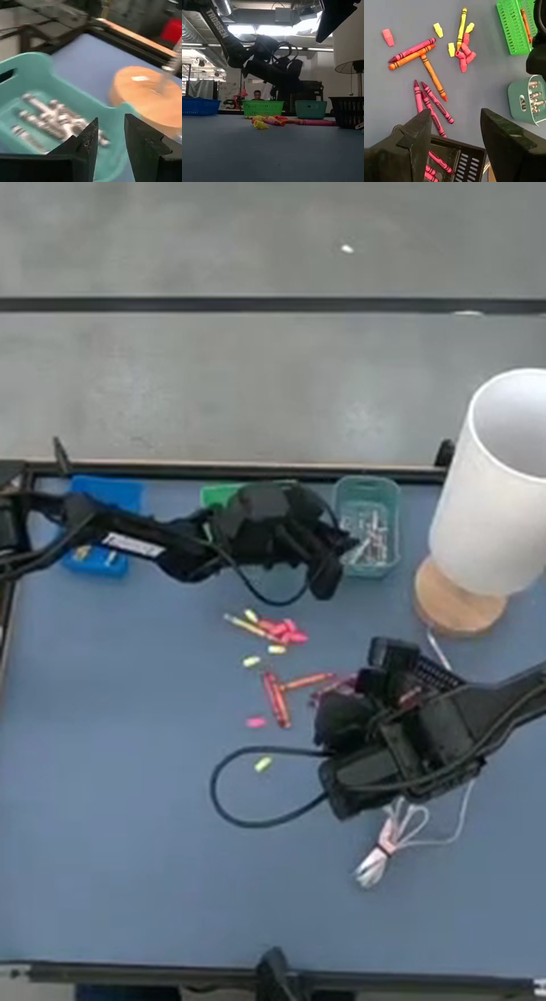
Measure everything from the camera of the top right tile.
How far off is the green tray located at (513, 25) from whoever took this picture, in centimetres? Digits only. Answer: 36.2
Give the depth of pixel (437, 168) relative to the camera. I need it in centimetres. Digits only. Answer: 27.2
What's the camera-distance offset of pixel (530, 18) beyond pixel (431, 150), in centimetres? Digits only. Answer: 15.6
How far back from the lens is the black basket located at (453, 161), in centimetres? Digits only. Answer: 28.4
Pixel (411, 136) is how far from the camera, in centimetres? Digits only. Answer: 6.7
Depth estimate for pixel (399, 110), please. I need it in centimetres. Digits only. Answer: 24.8
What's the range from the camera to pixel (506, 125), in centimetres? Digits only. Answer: 8.1
